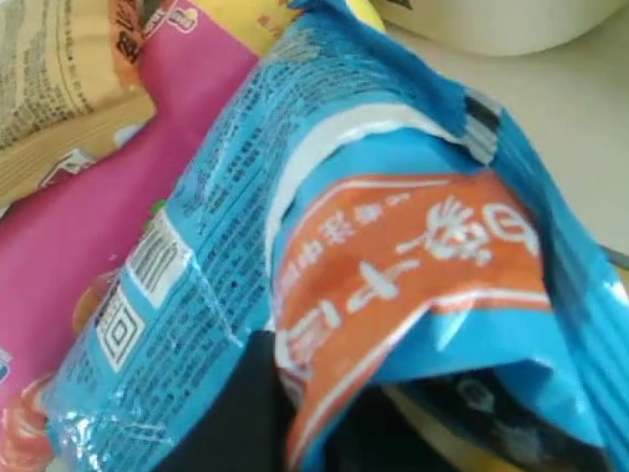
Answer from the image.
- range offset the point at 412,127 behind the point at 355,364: 0.022 m
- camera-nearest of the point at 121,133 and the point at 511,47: the point at 121,133
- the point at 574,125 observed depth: 0.208 m
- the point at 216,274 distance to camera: 0.136 m
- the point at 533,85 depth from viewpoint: 0.216 m
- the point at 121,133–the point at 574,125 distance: 0.147 m
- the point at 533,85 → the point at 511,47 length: 0.016 m
